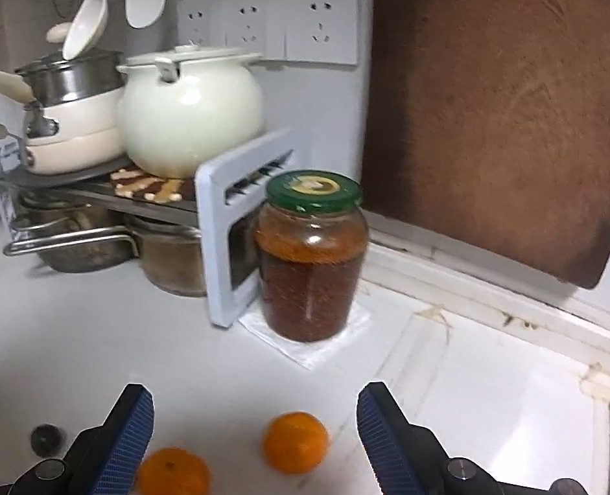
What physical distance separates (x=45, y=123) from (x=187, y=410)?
36.3cm

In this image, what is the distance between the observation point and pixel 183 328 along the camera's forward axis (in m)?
0.389

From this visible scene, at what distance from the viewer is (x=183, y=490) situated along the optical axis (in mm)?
208

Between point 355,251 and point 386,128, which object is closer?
point 355,251

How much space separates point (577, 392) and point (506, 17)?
1.181ft

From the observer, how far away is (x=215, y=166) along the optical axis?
0.984ft

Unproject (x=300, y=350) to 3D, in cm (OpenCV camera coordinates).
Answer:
(-0.3, 9.6, 36.9)

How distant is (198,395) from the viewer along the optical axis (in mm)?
315

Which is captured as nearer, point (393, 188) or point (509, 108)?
point (509, 108)

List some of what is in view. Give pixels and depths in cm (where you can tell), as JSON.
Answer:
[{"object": "ribbed glass jar", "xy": [310, 267]}, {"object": "brown wooden cutting board", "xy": [508, 59], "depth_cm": 28.8}]

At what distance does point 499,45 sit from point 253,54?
23.4 centimetres

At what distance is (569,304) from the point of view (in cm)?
36.6

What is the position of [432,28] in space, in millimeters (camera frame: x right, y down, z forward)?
(120, -198, 311)

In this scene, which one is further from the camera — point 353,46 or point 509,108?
point 353,46

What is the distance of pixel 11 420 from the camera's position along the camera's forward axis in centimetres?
25.7

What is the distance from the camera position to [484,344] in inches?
15.28

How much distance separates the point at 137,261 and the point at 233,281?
19.9 centimetres

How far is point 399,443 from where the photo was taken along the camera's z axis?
8.4 cm
